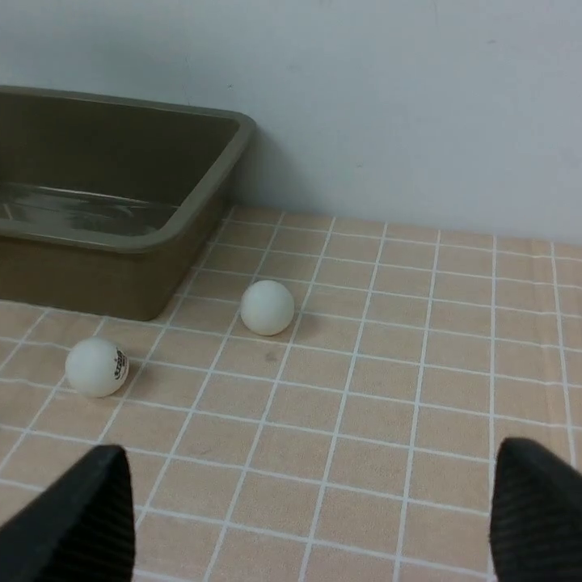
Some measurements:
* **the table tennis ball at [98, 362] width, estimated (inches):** 1.5
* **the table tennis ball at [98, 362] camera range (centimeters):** 47.0
